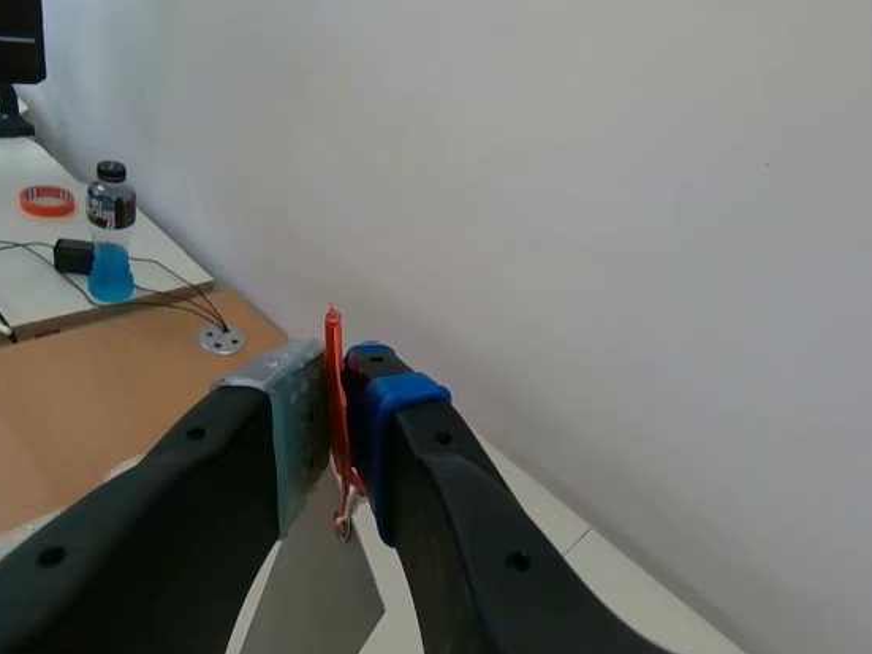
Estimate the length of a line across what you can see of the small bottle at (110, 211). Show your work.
Actual size: about 22.4 cm
Edge pixels: (110, 162), (110, 301)
Size in pixels = 301 - 162 = 139 px
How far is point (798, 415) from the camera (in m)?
0.566
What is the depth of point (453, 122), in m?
0.717
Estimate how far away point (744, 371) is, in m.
0.587
